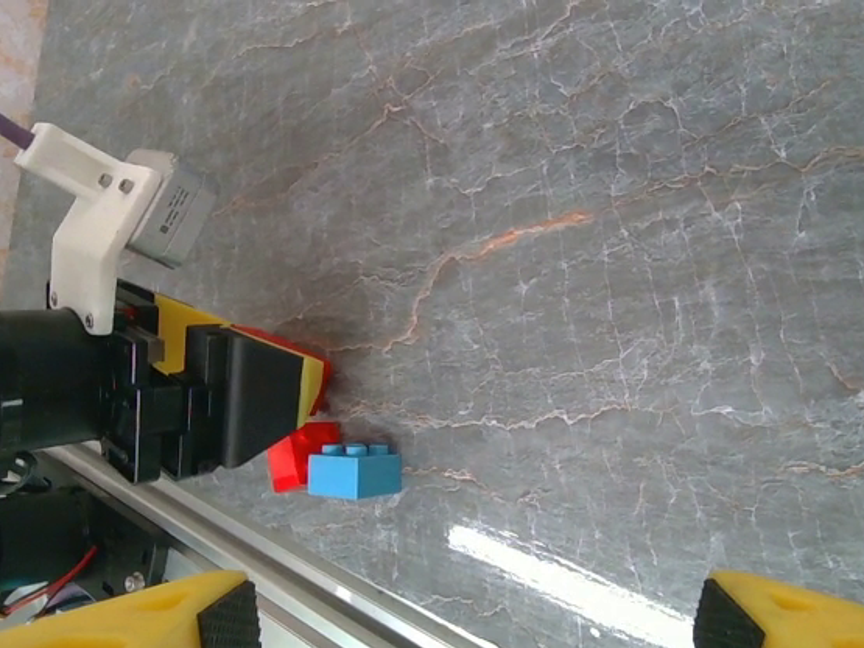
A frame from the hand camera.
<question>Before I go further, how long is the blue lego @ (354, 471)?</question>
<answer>44 millimetres</answer>
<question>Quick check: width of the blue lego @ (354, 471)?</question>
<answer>25 millimetres</answer>
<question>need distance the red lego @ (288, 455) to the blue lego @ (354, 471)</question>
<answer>43 millimetres</answer>
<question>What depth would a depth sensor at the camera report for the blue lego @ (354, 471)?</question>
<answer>277 millimetres</answer>
